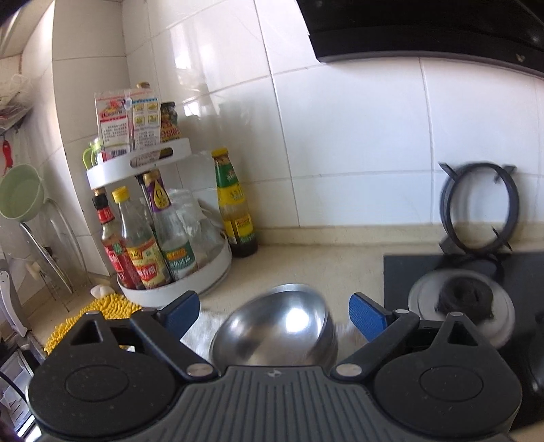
**Question:** Calculate the distance from the surface at (105,324) to the surface at (347,26). [centimeters]
**Answer:** 51

**Question:** hey which is further back, the surface at (87,138) or the surface at (324,338)
**Answer:** surface at (87,138)

**Question:** Tell me how far into the scene the surface at (347,26) sits, measured from the camera. [centimeters]
**Answer:** 32

**Question:** camera to the surface at (354,406) distance pls
[centimeters]
**Answer:** 4

